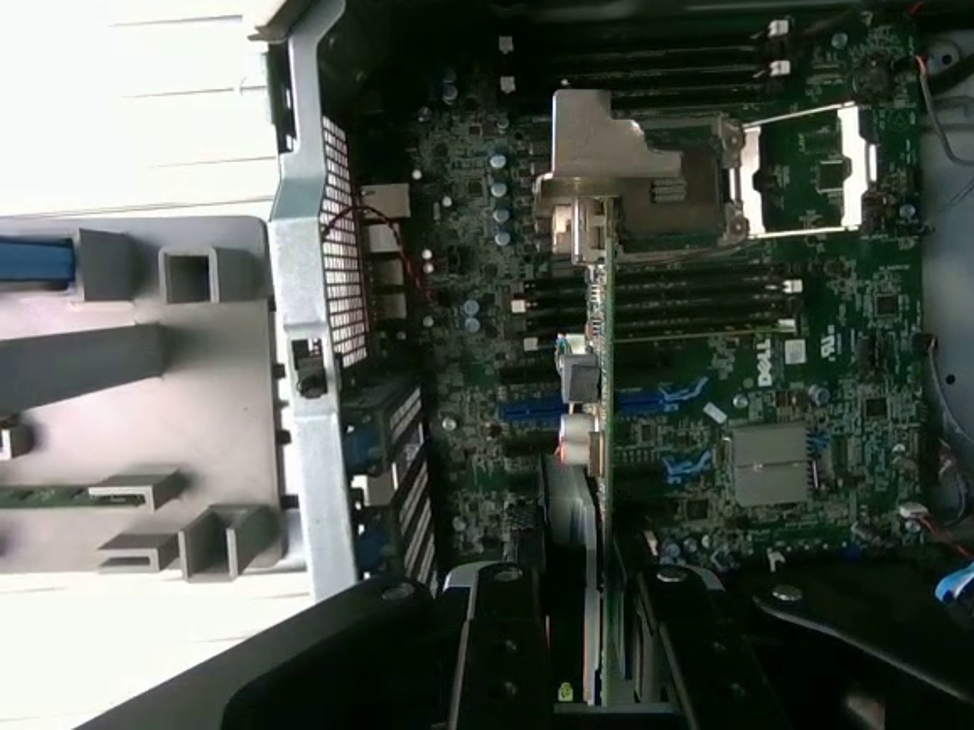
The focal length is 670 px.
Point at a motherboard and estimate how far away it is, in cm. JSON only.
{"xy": [754, 329], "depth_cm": 34.7}
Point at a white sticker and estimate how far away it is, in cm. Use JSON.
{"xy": [796, 346], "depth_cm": 37.4}
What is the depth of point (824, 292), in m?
0.372
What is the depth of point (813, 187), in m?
0.367
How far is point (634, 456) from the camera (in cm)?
37.8
